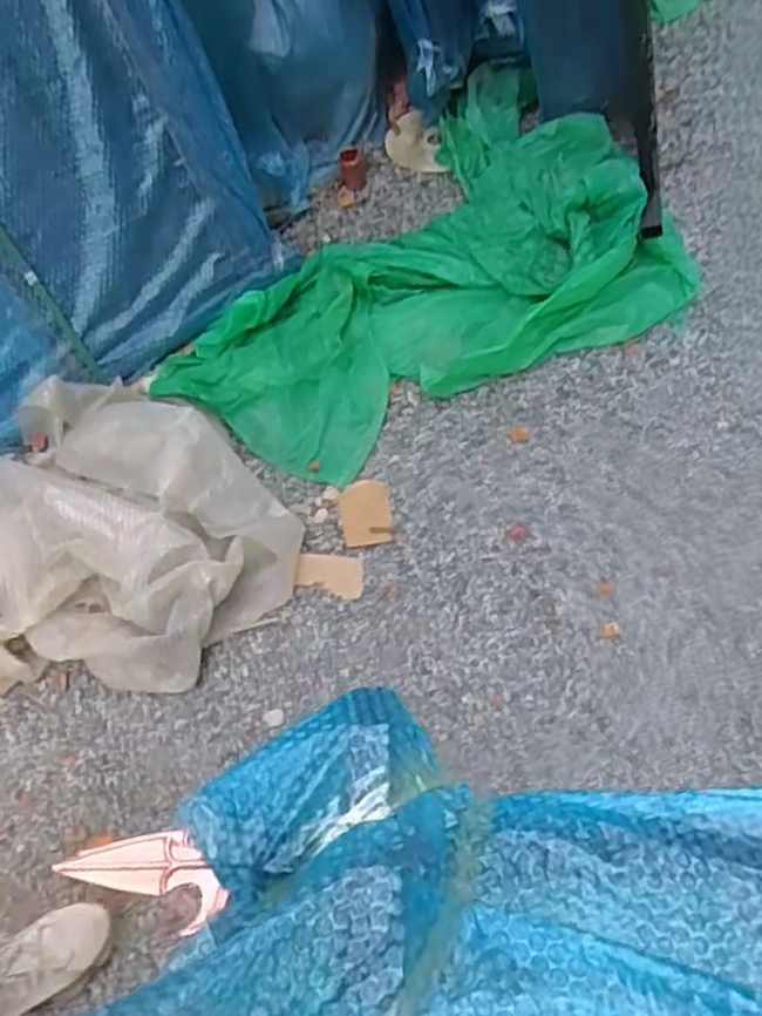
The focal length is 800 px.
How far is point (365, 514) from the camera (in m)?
1.436
